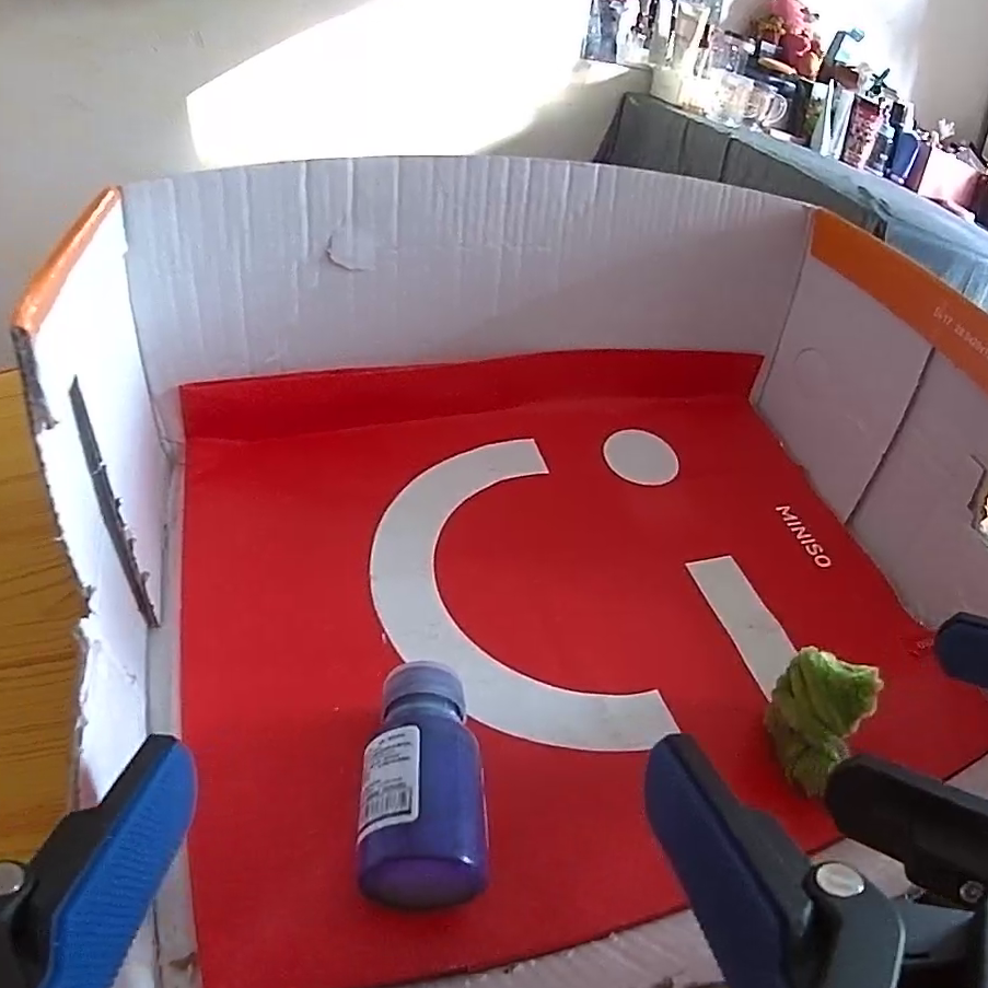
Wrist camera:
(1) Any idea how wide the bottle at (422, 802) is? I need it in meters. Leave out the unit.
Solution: 0.027
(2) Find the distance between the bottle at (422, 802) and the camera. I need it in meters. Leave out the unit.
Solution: 0.132
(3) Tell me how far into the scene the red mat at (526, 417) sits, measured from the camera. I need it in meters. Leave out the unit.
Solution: 0.274
